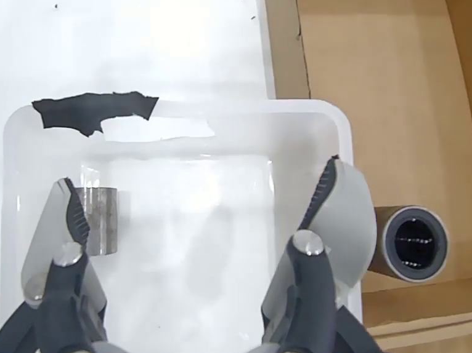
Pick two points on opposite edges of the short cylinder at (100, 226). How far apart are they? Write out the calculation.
True span: about 5.1 cm
Edge pixels: (96, 187), (103, 255)
Span in the image = sqrt((103 - 96)^2 + (255 - 187)^2) = 68 px
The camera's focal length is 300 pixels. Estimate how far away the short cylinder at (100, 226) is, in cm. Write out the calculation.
Distance = focal length * true span / span in the image = 300 * 5.1 / 68 = 22.5 cm
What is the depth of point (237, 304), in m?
0.248
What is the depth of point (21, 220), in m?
0.168
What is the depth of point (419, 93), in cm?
27.9
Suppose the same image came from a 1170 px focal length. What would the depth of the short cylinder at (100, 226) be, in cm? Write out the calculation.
Distance = focal length * true span / span in the image = 1170 * 5.1 / 68 = 87.8 cm
